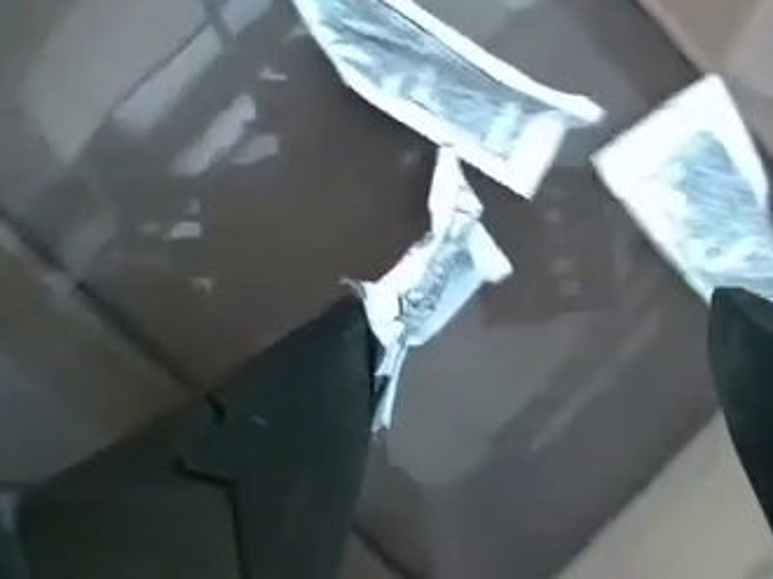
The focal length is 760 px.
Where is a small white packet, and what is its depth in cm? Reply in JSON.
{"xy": [418, 69], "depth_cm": 14.2}
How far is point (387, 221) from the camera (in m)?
0.151
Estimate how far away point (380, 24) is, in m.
0.141
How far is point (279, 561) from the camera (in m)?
0.069
